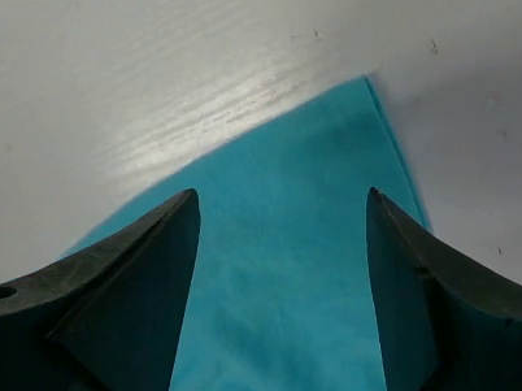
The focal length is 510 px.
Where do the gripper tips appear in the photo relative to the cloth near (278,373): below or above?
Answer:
above
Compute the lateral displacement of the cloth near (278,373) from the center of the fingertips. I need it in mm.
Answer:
left: 3 mm
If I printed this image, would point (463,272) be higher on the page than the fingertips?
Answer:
no
